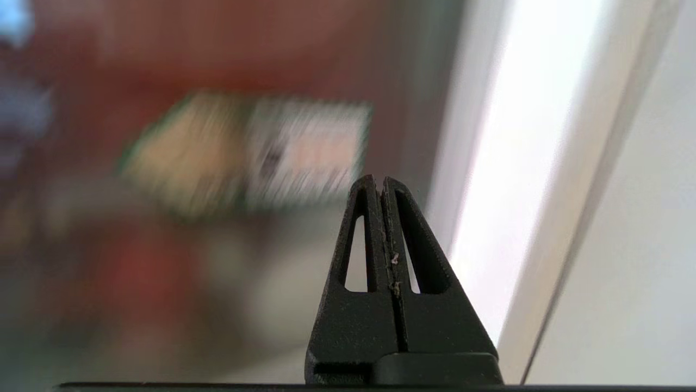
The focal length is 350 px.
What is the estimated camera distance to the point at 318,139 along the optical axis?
1.333 feet

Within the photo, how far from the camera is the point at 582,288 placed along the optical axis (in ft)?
1.421

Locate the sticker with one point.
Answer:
[250,155]

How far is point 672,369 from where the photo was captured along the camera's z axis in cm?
36.2

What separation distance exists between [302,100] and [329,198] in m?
0.118

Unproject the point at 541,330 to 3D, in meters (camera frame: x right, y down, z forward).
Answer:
(0.265, 0.187, 0.482)

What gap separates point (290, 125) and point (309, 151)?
0.037 m

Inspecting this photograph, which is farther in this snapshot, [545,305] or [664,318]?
[545,305]

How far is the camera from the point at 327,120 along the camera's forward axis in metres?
0.404

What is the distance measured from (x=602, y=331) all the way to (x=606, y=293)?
0.048 meters

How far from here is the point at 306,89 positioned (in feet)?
1.254

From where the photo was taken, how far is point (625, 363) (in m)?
0.398

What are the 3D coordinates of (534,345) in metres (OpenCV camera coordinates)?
(0.261, 0.211, 0.492)

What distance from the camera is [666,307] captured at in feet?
1.188

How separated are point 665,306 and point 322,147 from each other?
403mm

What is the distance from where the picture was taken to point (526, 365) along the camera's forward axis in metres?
0.501
